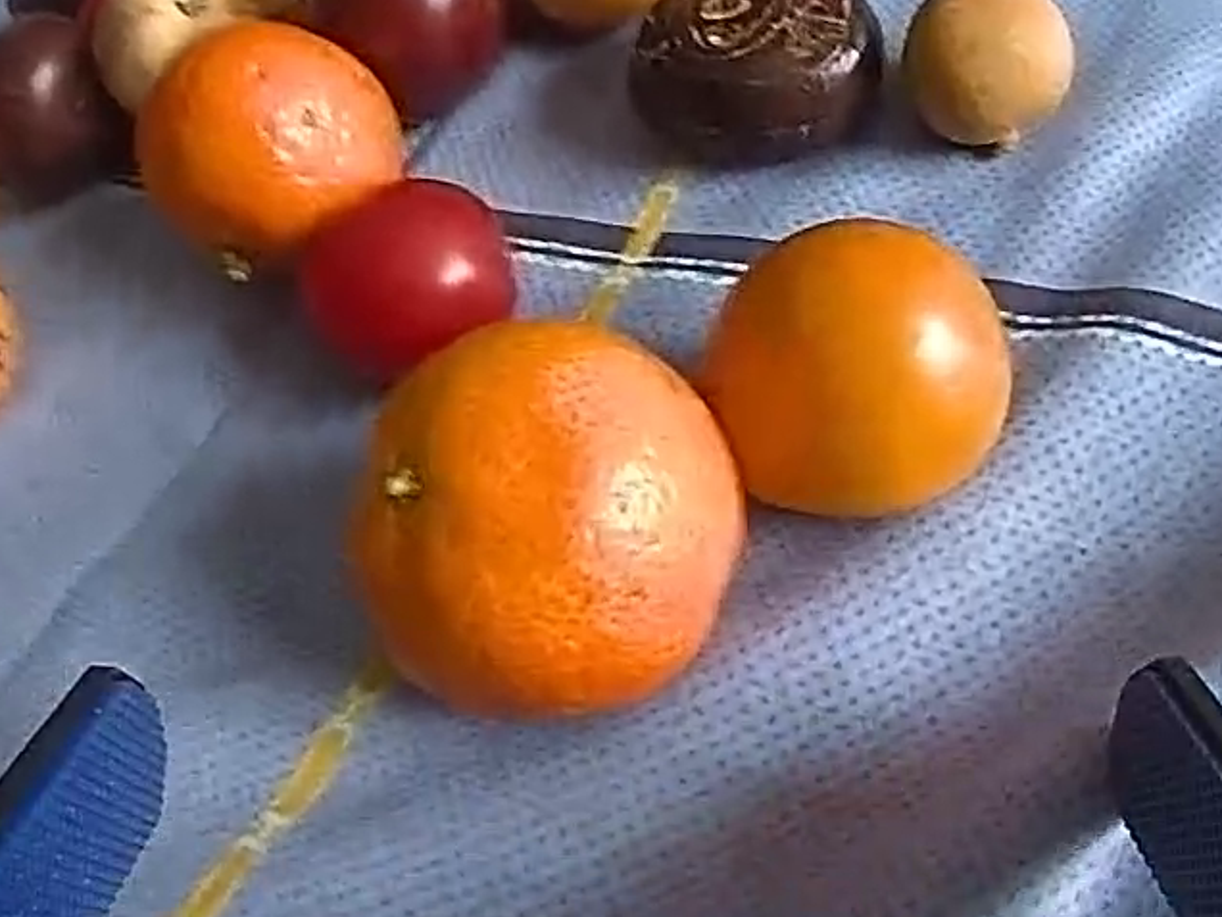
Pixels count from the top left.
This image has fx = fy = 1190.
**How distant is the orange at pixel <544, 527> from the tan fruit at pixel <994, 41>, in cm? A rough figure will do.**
It's about 11 centimeters.

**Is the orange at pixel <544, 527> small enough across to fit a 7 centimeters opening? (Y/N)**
Y.

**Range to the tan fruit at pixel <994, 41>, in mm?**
Its depth is about 175 millimeters.

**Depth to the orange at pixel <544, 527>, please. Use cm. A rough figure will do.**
Roughly 12 centimeters.

